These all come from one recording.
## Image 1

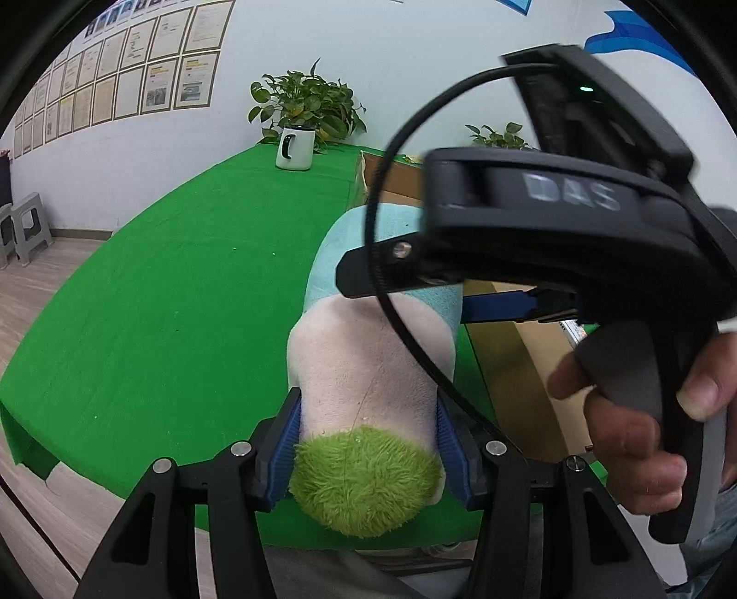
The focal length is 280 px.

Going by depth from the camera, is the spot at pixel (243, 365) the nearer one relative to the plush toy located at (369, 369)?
no

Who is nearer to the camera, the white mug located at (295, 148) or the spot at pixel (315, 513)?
the spot at pixel (315, 513)

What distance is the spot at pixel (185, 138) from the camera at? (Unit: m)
1.159 m

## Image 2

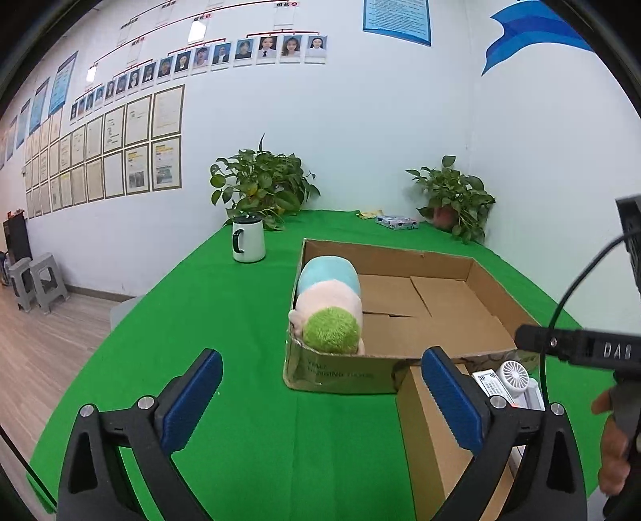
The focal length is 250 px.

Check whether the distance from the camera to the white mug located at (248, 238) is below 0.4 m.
no

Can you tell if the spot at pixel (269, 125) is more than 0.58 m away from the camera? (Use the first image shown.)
yes

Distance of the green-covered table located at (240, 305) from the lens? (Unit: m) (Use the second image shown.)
0.518 m

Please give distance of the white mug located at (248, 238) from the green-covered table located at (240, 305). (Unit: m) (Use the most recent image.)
0.238 m

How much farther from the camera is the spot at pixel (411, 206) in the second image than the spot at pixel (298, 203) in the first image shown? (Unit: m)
0.931 m

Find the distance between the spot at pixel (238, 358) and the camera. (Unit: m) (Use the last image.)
0.376 m

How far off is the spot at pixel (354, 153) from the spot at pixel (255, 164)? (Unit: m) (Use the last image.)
0.561 m

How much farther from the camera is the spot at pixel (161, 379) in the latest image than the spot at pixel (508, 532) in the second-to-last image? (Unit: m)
0.264 m

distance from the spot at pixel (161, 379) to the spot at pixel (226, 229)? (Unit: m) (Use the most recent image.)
0.804 m

